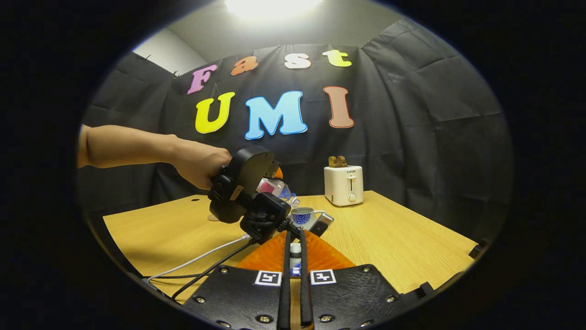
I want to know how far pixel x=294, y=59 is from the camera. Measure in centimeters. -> 78.9 cm
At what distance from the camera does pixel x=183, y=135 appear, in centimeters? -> 77.9 cm
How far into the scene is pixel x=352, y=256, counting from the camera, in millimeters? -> 211 mm
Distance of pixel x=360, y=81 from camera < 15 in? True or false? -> false
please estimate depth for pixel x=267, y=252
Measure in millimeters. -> 96 mm
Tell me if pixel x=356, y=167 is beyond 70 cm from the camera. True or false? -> false
